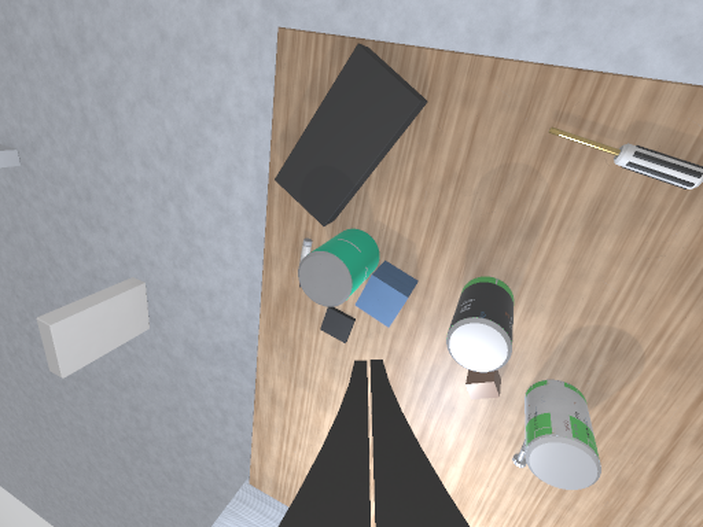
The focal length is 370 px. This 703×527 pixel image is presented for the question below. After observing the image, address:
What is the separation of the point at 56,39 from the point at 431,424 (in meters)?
2.058

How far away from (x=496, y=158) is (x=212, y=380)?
6.316ft

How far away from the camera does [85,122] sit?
166.2cm

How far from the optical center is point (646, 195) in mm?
386

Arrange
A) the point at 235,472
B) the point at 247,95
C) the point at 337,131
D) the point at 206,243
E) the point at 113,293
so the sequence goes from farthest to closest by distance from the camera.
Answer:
the point at 235,472 → the point at 113,293 → the point at 206,243 → the point at 247,95 → the point at 337,131

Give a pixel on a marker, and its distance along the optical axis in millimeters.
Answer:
[305,249], 563 millimeters

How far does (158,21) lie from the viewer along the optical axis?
1.337 meters

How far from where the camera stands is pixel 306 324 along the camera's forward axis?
63.2 cm

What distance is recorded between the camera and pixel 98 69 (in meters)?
1.526

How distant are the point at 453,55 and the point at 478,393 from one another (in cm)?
42.0

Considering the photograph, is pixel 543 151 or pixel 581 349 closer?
pixel 543 151

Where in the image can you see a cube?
[386,293]

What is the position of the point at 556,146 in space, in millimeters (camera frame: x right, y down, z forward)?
(223, -127, 402)

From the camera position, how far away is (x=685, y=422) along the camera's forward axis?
1.469 feet

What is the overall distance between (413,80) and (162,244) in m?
1.627

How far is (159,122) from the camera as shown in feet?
4.907

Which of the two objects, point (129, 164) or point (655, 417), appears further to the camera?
point (129, 164)

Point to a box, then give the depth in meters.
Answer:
(349, 135), 0.451 meters

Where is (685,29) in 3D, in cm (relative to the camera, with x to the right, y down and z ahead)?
(74.2, -51.9, 82.2)

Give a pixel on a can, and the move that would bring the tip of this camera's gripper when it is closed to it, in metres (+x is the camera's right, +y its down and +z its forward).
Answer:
(482,325), offset (0.127, 0.024, 0.243)

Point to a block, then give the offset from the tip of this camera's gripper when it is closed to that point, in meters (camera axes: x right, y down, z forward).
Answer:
(483, 384), offset (0.170, 0.123, 0.360)

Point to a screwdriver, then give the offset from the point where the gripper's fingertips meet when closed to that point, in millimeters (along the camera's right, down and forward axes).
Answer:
[646,162], offset (279, -137, 226)

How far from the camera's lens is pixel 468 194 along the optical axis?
1.492 ft
